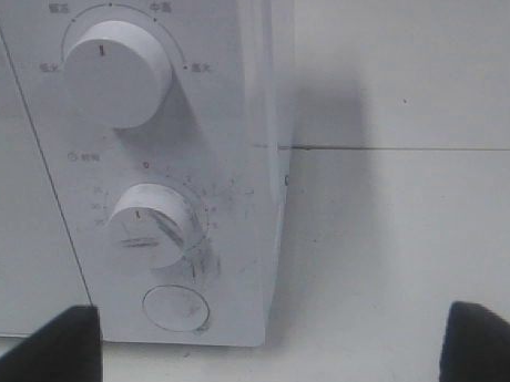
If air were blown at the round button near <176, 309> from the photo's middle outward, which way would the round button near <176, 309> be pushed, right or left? Left.
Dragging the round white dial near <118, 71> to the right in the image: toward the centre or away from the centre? Toward the centre.
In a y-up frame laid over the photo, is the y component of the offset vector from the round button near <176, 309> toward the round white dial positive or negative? Positive.
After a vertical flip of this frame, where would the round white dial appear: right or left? Left.
